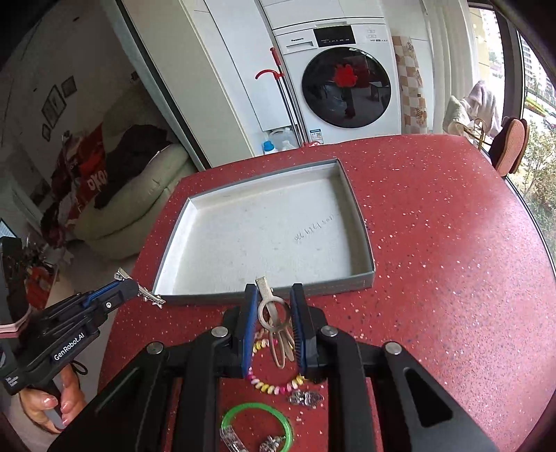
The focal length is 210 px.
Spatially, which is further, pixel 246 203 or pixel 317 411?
pixel 246 203

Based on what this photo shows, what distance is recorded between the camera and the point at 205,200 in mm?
397

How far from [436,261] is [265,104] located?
1.21m

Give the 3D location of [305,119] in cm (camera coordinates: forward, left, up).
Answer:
(108.1, -19.3, 67.6)

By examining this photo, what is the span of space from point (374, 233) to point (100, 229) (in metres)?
1.39

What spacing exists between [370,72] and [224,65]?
2.449 feet

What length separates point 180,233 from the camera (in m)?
0.35

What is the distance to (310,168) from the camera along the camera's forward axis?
13.28 inches

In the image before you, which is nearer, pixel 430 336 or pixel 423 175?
pixel 430 336

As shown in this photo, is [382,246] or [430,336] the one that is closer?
[430,336]

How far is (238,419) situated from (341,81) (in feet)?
4.25

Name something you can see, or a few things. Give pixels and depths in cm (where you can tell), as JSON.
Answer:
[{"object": "green bangle", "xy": [257, 411]}, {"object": "pastel coil bracelet", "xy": [276, 388]}, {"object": "beige metal hair clip", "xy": [267, 299], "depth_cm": 11.4}]

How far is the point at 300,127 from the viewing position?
1.07m

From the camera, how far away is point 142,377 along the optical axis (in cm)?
4.8

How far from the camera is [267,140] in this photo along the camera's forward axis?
48.80 inches

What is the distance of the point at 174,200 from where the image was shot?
49.1 centimetres

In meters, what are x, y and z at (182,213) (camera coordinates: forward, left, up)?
(0.371, 0.166, 0.045)

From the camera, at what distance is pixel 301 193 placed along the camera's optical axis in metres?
0.34
